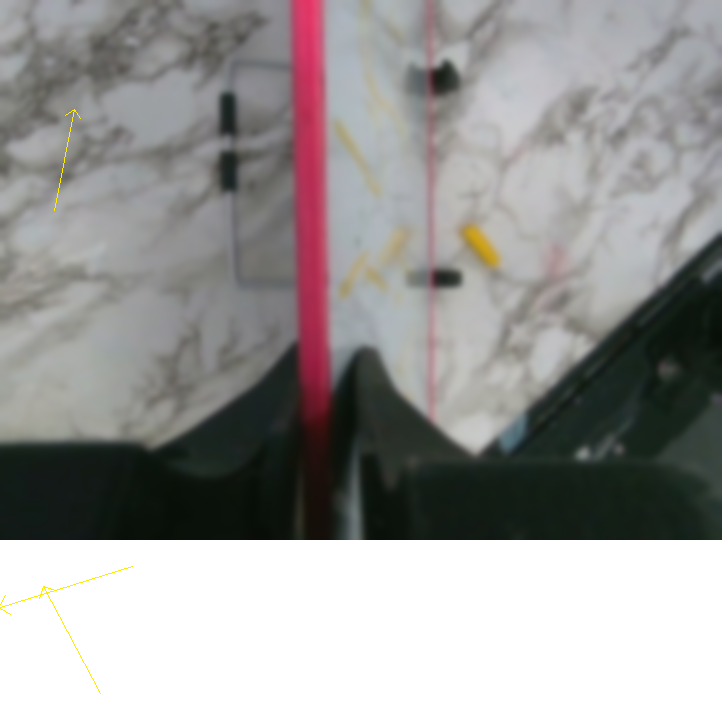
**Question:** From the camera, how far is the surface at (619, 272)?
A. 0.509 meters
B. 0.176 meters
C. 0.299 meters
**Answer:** A

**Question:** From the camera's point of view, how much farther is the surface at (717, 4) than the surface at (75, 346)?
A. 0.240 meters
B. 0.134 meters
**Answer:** A

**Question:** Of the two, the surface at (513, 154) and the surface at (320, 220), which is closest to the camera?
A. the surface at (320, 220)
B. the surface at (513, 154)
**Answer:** A

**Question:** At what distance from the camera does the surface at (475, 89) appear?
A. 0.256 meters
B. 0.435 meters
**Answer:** B

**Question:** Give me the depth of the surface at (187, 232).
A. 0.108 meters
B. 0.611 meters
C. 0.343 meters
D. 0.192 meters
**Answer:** C

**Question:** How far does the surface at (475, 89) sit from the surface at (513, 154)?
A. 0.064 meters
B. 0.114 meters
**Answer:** A

